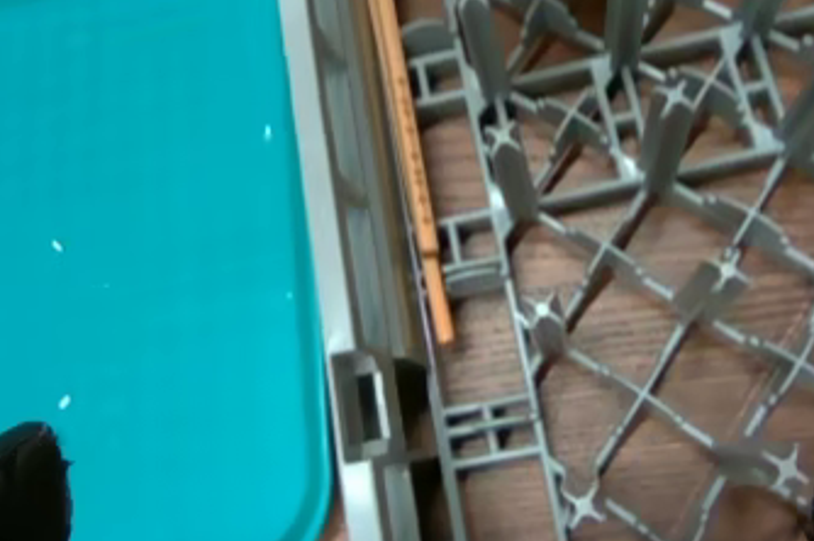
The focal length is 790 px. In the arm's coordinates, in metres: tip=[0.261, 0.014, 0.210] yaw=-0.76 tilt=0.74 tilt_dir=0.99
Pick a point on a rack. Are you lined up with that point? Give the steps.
Rack: at (305, 110)
Spot straight below the gripper: (530, 438)
Offset right in the image ≈ -0.061 m
Offset up in the image ≈ 0.096 m
Image right, in the arm's axes = (cos(yaw), sin(yaw)) = (cos(-0.76), sin(-0.76)) = (0.725, -0.689)
Image up, in the arm's axes = (-sin(yaw), cos(yaw)) = (0.689, 0.725)
Move = offset right × image right + offset up × image up = -0.061 × (0.725, -0.689) + 0.096 × (0.689, 0.725) = (0.022, 0.112) m
Goal = tip + move = (0.261, 0.014) + (0.022, 0.112) = (0.283, 0.126) m
Length of the move = √(0.022² + 0.112²) = 0.114 m
Lined up (within 0.02 m)? 0.114 ≥ 0.02, so no
